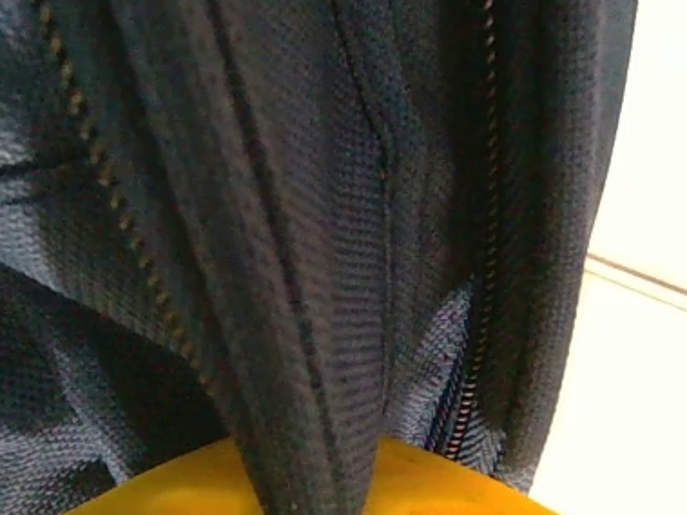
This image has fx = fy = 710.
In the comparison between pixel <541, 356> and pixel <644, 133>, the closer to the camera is pixel <541, 356>.
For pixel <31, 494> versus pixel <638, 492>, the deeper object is pixel <638, 492>.
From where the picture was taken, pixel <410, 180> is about 7.4 centimetres away.
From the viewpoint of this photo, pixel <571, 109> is 7.0 centimetres away.
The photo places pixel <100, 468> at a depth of 8.2 centimetres.
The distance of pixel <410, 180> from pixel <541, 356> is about 2.5 centimetres.
